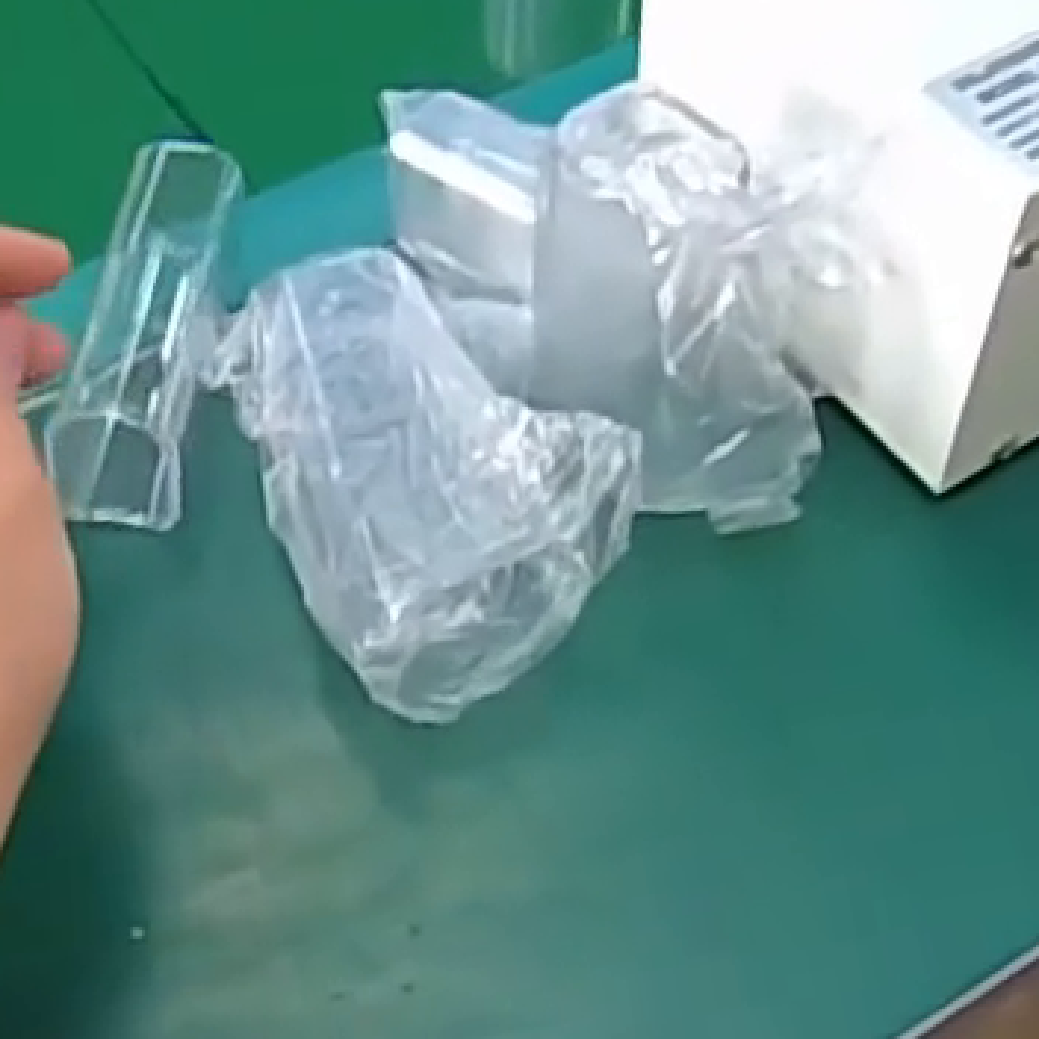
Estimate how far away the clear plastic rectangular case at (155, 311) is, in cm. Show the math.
Edges: (180, 140), (101, 523)
True size ≈ 10.1 cm
Size in pixels = √((180 − 101)² + (523 − 140)²) = 391 px
Focal length ≈ 1760 px
Depth = focal length × true size ÷ size in pixels = 1760 × 10.1 ÷ 391 = 45.5 cm
